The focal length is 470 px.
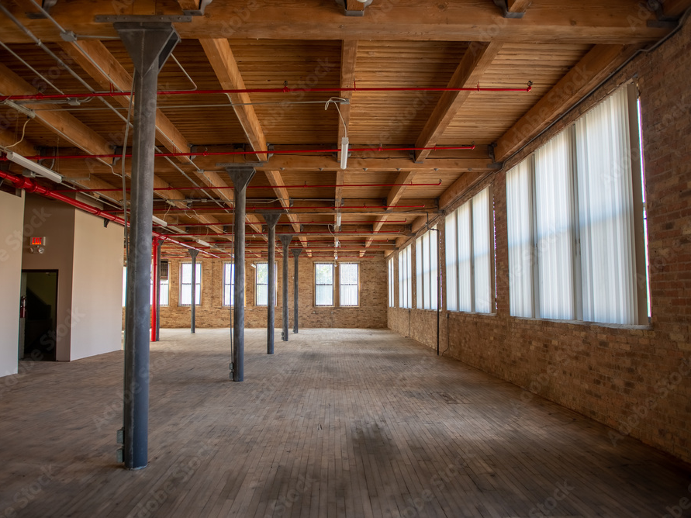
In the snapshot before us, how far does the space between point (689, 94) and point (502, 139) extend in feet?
14.3

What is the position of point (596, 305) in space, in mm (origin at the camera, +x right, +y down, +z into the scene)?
(3000, 551, 5742)

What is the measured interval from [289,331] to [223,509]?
19627 millimetres

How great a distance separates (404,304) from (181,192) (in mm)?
11356

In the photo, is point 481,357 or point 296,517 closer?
point 296,517

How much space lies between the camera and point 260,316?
2548cm

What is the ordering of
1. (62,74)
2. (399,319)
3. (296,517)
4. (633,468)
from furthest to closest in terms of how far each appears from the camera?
1. (399,319)
2. (62,74)
3. (633,468)
4. (296,517)

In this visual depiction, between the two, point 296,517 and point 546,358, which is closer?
point 296,517

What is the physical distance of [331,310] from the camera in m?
25.4

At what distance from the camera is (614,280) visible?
536 cm

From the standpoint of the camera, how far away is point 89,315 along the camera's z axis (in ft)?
40.8

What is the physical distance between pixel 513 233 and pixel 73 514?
7387 mm

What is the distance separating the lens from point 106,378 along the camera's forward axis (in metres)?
8.99

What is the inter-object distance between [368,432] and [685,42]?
4849mm

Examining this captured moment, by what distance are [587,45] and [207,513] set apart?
5973 millimetres

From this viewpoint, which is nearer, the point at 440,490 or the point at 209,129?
the point at 440,490

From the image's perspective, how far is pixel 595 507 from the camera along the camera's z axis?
333 centimetres

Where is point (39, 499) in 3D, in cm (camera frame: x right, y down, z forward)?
(-221, 174, 338)

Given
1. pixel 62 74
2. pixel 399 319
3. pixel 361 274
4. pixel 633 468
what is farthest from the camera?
pixel 361 274

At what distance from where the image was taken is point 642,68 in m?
4.91

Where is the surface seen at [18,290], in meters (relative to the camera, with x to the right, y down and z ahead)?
(-6.51, 0.62, 9.28)

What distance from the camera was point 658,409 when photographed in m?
4.59

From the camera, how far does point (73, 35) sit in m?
4.48
